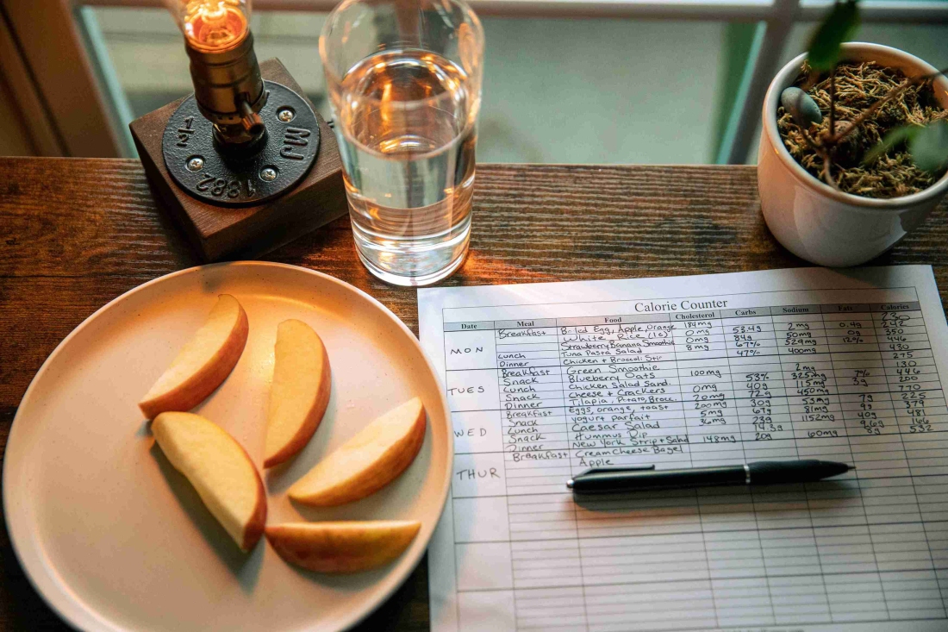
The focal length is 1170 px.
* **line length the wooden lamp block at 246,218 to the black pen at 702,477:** 11.0 in
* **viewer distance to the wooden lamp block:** 25.0 in
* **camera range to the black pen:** 23.5 in
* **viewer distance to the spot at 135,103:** 36.9 in
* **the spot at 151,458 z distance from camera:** 23.4 in
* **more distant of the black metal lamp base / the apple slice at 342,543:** The black metal lamp base
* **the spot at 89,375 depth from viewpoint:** 24.2 in
